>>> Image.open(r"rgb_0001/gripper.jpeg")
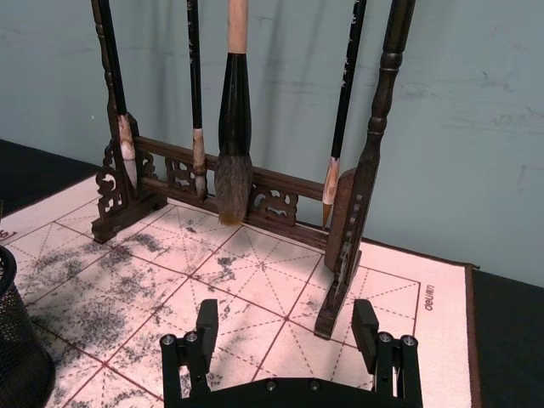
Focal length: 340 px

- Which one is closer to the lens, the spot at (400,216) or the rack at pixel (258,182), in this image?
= rack at pixel (258,182)
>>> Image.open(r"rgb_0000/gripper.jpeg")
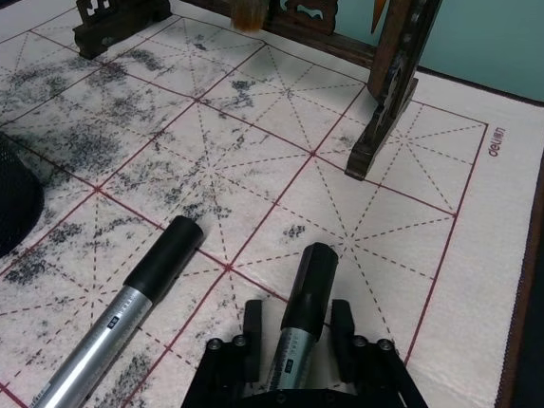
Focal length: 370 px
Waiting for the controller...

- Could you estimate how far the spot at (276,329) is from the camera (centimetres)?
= 18.5
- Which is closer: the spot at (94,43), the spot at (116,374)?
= spot at (116,374)
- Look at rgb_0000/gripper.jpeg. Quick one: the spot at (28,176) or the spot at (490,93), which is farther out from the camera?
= spot at (490,93)
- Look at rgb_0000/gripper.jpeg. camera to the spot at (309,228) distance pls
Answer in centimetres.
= 22.0
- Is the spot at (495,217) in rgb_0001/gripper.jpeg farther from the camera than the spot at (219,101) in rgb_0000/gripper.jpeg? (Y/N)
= Y
